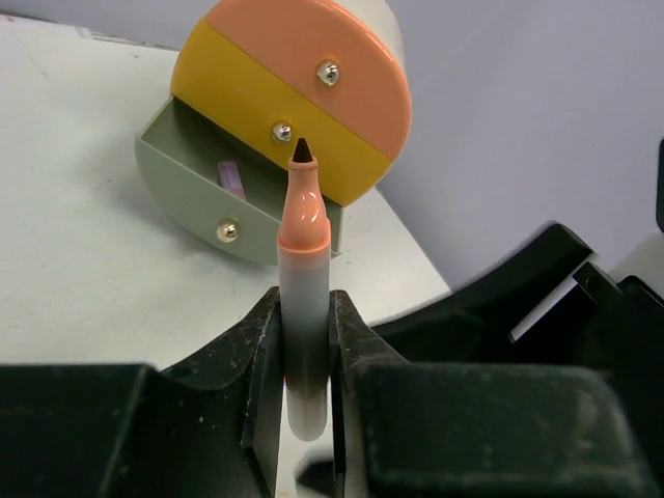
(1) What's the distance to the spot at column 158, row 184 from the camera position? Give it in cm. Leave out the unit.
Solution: 36.9
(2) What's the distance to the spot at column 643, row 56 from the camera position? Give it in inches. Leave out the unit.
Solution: 20.8
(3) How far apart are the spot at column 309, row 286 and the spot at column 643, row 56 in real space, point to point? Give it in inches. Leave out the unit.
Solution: 25.6
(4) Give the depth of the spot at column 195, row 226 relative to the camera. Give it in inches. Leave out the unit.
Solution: 15.9
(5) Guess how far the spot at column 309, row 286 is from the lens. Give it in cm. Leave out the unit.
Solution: 11.3
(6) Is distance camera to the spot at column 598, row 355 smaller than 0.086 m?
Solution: No
